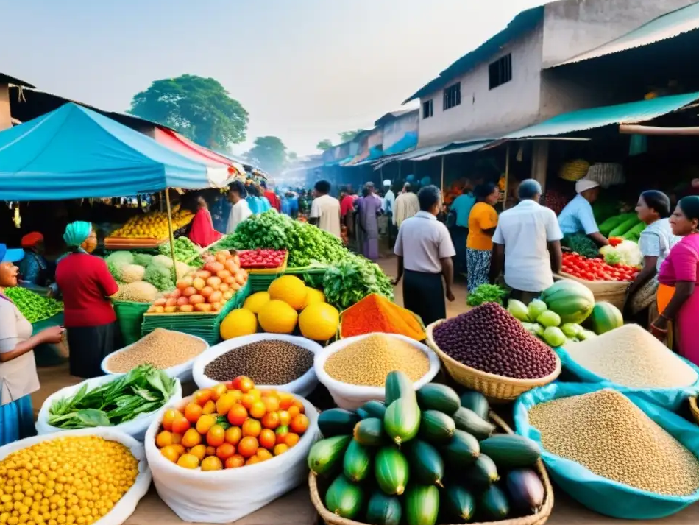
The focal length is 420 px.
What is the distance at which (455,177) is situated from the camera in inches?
587

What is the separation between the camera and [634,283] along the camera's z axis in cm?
434

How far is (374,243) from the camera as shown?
33.7ft

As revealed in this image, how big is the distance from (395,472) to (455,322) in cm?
111

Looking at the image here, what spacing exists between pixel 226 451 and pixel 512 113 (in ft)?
35.0

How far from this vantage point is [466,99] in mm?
13088

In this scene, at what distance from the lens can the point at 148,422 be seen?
7.53 ft

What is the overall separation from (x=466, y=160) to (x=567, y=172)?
6087 mm

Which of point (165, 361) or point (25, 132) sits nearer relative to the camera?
point (165, 361)

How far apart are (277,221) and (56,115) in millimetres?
2966

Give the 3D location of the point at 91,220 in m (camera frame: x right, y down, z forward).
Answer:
(-5.34, -0.87, 8.62)

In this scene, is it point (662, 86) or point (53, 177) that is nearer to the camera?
point (53, 177)

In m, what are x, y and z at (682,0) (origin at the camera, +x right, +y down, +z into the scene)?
(7.96, -6.27, 9.89)

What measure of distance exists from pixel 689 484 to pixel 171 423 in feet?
7.47

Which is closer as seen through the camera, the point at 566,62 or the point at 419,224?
the point at 419,224

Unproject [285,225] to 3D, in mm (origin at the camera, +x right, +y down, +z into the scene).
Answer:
(-776, -446, 5015)

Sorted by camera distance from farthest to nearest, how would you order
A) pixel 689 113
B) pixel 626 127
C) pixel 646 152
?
pixel 646 152
pixel 689 113
pixel 626 127

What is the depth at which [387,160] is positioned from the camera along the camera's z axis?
17.2m

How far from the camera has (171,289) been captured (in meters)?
4.47

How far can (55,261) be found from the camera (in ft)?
20.7

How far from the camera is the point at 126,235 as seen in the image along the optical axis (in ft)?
18.8

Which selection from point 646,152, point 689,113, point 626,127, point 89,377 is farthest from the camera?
point 646,152

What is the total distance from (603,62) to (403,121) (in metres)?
14.1
